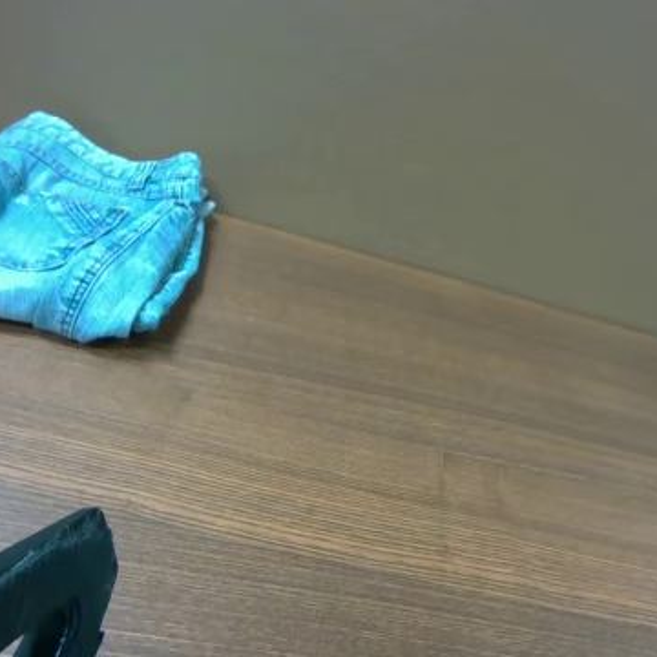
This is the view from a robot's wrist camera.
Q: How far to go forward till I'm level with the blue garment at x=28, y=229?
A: 342 millimeters
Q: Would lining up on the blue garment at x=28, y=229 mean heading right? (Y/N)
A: N
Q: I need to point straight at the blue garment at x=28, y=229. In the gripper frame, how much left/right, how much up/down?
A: left: 273 millimeters, down: 49 millimeters
